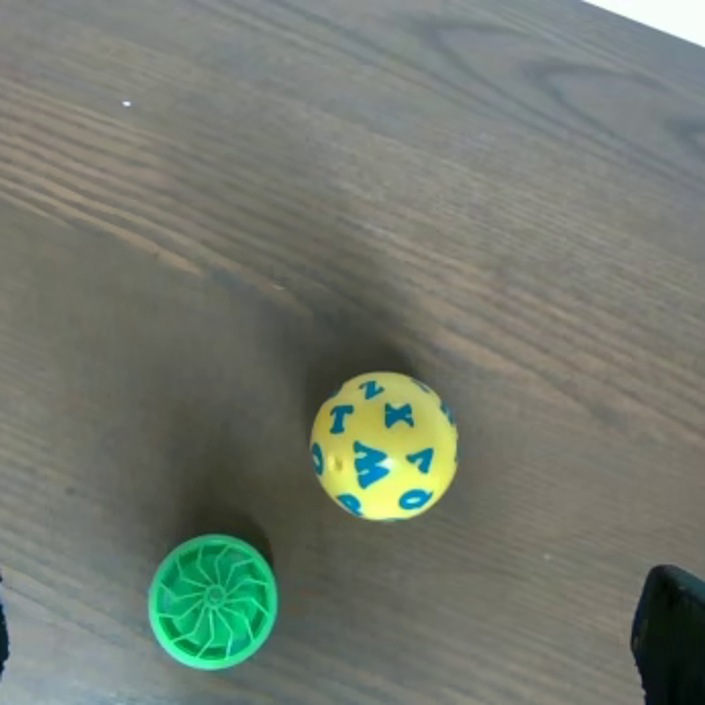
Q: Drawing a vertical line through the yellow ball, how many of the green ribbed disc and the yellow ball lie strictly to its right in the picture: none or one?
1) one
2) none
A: 2) none
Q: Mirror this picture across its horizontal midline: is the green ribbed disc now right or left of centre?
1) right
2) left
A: 2) left
